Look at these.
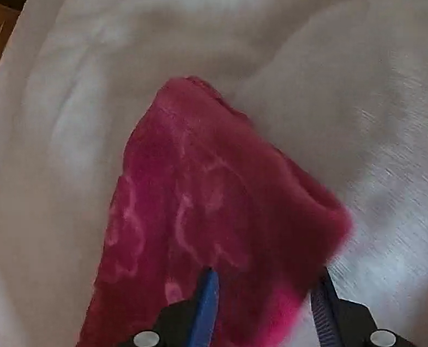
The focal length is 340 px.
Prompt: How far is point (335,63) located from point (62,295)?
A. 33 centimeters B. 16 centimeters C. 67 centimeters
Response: A

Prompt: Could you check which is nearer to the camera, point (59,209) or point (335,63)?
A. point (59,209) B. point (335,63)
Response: B

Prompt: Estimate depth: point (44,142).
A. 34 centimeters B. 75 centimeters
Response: A

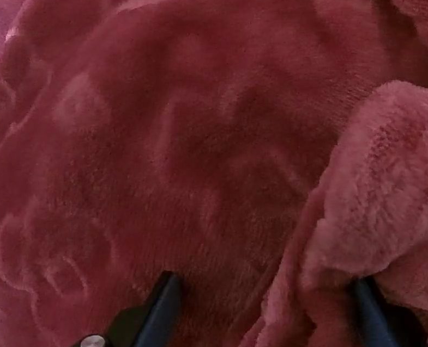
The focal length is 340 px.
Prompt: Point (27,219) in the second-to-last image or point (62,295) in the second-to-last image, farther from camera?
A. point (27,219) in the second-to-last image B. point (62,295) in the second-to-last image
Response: A

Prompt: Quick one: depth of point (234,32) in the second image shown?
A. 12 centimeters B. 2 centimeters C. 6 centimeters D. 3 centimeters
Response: A

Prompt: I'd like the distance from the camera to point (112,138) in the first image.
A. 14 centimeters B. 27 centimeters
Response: B

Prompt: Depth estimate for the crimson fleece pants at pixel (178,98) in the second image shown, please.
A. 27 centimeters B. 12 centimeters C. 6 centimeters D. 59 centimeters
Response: B

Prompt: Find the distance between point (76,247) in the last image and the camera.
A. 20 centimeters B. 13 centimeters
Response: B

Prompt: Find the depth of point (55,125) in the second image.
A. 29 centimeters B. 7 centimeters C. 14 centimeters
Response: C

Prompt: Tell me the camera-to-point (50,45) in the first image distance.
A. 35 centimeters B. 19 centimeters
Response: A

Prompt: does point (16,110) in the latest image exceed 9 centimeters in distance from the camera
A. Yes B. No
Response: A

